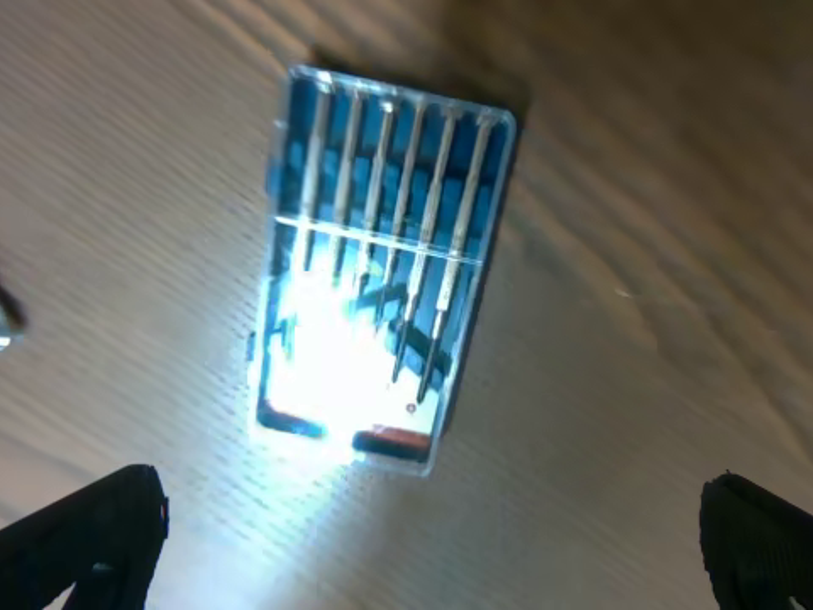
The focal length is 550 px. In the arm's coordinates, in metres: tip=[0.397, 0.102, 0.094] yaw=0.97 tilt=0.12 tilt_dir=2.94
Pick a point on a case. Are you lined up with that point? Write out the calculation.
Case: pixel (380, 270)
Where the gripper would land: (446, 304)
Gap right in the picture ≈ -0.022 m
Gap up in the picture ≈ 0.011 m
Picture right, in the arm's axes = (cos(yaw), sin(yaw)) = (cos(0.97), sin(0.97)) = (0.565, 0.825)
Picture up, in the arm's axes = (-sin(yaw), cos(yaw)) = (-0.825, 0.565)
Move = gap right × picture right + gap up × picture up = -0.022 × (0.565, 0.825) + 0.011 × (-0.825, 0.565) = (-0.022, -0.012) m
New position = tip + move = (0.397, 0.102) + (-0.022, -0.012) = (0.375, 0.090) m
Distance to move = √((-0.022)² + (-0.012)²) = 0.025 m
Lined up (within 0.02 m)? 0.025 ≥ 0.02, so no
